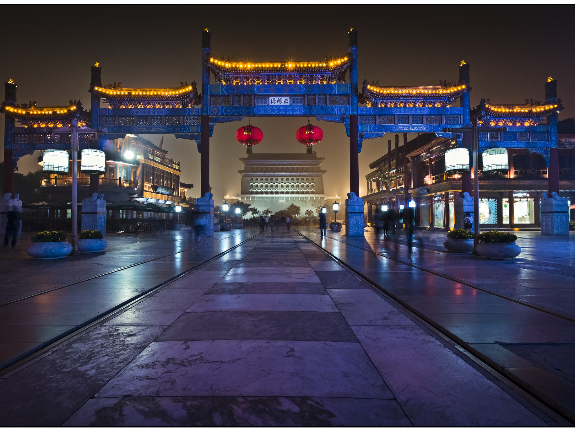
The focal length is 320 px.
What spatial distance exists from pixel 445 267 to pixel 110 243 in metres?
14.6

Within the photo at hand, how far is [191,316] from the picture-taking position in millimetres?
3858

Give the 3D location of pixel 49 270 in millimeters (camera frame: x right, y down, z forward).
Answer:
(-5408, 1256, 7183)

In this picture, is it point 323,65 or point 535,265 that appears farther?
point 323,65

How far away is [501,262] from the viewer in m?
8.73

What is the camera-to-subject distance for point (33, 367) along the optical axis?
2474mm

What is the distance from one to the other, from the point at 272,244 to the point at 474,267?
9479 mm

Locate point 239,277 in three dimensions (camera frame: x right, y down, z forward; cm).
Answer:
(-99, 128, 657)

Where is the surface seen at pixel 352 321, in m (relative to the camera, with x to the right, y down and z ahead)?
(0.73, 1.21, 3.70)

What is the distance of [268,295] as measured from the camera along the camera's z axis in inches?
196

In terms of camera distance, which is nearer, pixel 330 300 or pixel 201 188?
pixel 330 300

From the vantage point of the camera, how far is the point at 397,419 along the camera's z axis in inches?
74.1

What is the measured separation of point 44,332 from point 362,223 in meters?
18.2

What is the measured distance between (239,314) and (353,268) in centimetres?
428

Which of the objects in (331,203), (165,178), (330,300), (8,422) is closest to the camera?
(8,422)

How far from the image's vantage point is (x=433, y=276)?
662cm

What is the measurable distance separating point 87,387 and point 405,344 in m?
2.59

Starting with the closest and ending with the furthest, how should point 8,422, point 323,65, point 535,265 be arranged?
point 8,422 < point 535,265 < point 323,65

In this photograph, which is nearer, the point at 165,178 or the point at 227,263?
the point at 227,263

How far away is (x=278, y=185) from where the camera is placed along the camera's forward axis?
74846mm

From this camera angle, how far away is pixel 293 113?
2041 centimetres

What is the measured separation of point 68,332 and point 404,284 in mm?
4980

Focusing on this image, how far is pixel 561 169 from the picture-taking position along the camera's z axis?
97.8ft
